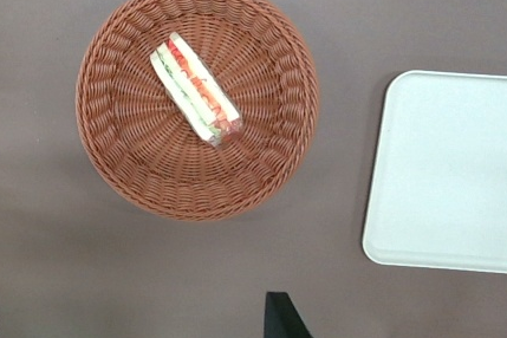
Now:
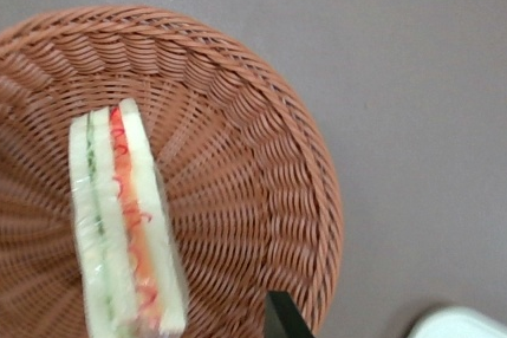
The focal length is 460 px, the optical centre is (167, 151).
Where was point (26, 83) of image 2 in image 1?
[119, 48]
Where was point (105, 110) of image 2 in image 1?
[163, 43]
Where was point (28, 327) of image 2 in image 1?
[171, 175]
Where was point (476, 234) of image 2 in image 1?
[402, 23]
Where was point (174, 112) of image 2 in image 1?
[198, 30]
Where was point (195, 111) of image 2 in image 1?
[209, 25]
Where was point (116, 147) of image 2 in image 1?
[176, 57]
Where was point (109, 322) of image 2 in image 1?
[205, 126]
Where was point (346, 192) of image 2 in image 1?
[313, 32]
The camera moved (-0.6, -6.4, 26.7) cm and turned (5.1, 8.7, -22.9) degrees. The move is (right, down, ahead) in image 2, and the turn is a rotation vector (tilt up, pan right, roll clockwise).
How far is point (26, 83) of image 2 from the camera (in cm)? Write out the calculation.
Same point in image 1: (119, 48)
Lens distortion: small
Corrected for the turn = (119, 48) rotated by (-5.1, -8.7, 22.9) degrees = (87, 63)
Shift in x = 87 - 26 = 61 px
Pixels from centre = 87 - 167 = -80 px
Depth = (focal length * move right - pixels from centre * move ahead) / shift = (460 * (-0.6) - (-80) * 26.7) / 61 = (-276 - (-2136)) / 61 = 1860 / 61 = 30.5 cm
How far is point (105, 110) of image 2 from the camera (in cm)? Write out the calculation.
Same point in image 1: (163, 43)
Lens distortion: small
Corrected for the turn = (163, 43) rotated by (-5.1, -8.7, 22.9) degrees = (129, 77)
Shift in y = 77 - 110 = -33 px
Pixels from centre = 77 - 151 = -74 px
Depth = (focal length * move down - pixels from centre * move ahead) / shift = (460 * (-6.4) - (-74) * 26.7) / (-33) = (-2944 - (-1975.8)) / (-33) = -968.2 / (-33) = 29.3 cm
